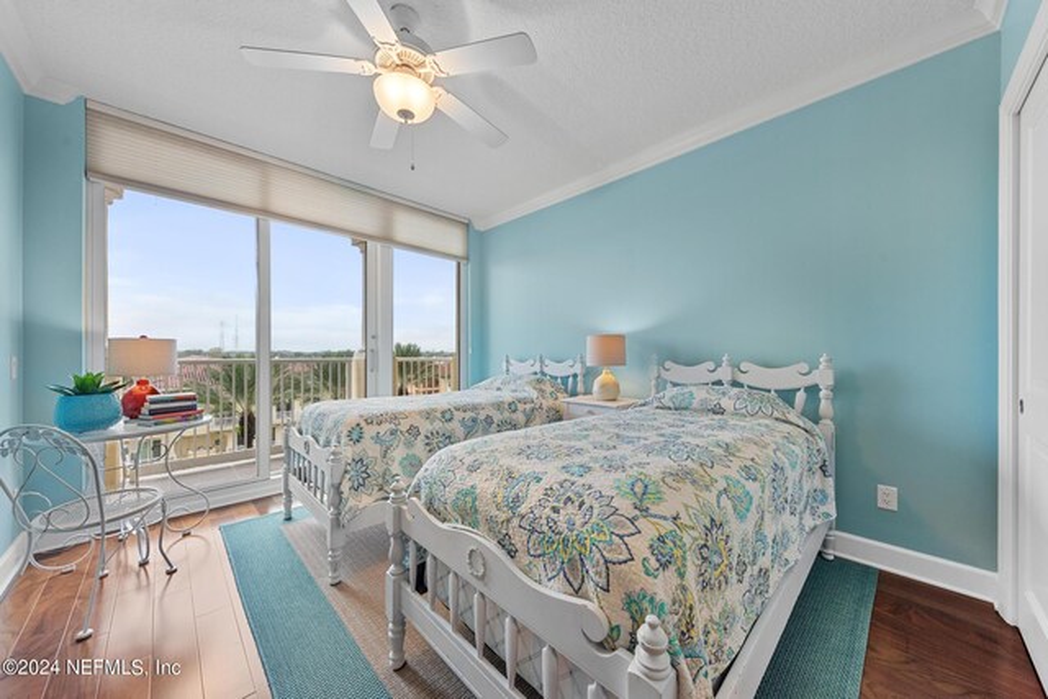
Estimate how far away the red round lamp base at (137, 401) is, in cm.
225.0
